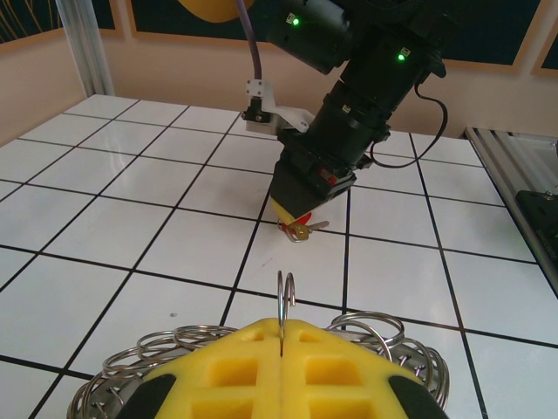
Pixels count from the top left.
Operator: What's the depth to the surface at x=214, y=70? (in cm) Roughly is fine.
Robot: 65 cm
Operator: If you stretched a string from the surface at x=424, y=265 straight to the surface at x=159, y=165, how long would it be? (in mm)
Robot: 357 mm
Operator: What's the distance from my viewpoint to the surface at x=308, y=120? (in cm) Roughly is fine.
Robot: 33 cm
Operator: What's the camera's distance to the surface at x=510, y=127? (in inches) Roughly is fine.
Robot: 24 in
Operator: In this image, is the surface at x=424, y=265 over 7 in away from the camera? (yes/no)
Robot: yes
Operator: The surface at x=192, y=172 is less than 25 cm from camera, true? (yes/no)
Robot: no
